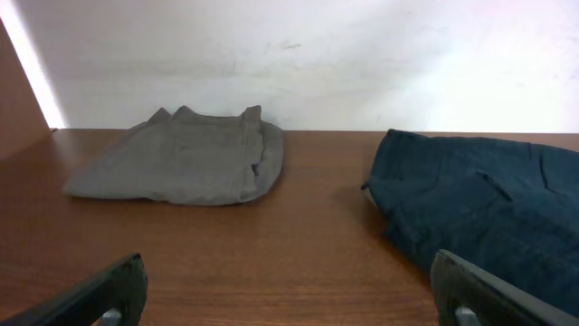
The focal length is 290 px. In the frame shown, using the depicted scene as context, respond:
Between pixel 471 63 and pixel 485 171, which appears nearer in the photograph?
pixel 485 171

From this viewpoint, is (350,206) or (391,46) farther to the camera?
(391,46)

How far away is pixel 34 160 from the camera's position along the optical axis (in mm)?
517

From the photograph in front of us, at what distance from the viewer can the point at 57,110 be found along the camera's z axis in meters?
0.632

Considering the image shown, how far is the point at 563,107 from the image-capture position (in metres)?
0.587

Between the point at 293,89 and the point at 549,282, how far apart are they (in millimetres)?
476

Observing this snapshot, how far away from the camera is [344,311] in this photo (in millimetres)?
266

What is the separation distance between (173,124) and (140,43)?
0.164m

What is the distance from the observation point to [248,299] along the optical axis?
27.8 centimetres

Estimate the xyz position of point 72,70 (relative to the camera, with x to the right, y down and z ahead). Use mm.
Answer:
(-443, -189, 589)

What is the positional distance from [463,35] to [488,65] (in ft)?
0.263

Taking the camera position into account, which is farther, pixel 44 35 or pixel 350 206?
pixel 44 35

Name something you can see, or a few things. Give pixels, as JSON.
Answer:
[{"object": "shorts", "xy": [479, 208]}]

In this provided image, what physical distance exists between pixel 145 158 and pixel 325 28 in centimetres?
38.7

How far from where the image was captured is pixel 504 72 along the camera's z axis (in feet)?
1.834

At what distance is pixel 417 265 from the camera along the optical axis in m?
0.307

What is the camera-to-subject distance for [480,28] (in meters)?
0.523

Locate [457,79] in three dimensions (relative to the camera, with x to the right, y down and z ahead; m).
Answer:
(0.325, -0.164, 0.569)
